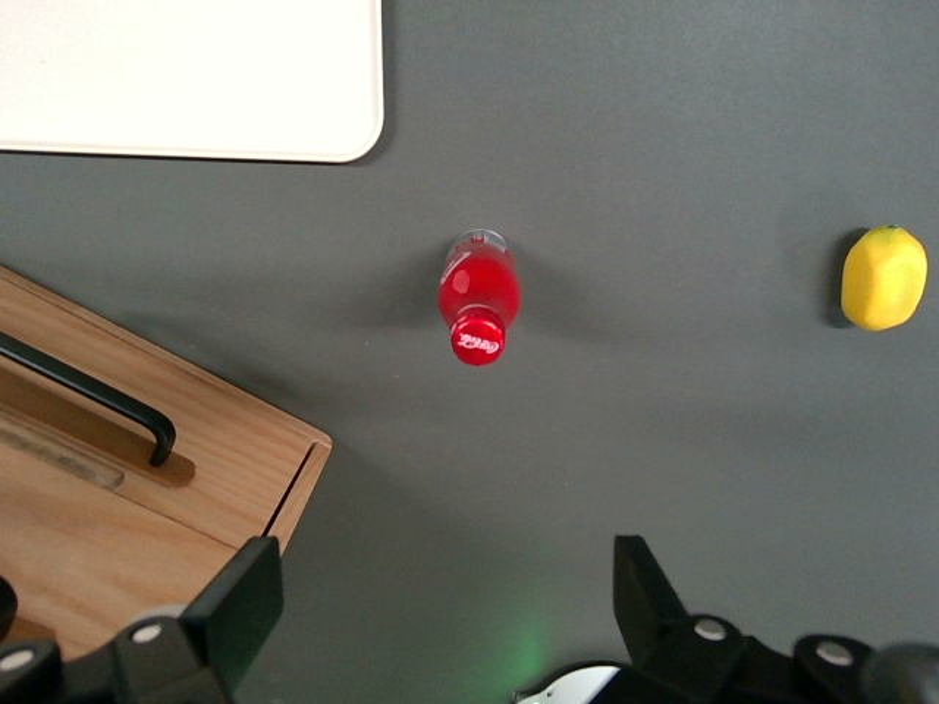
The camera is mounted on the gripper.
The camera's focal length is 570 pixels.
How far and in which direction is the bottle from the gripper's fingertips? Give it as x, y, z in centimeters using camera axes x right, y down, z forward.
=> [1.2, -8.6, 16.2]
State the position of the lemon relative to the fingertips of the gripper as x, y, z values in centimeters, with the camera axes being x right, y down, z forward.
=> [31.3, -11.8, 26.0]
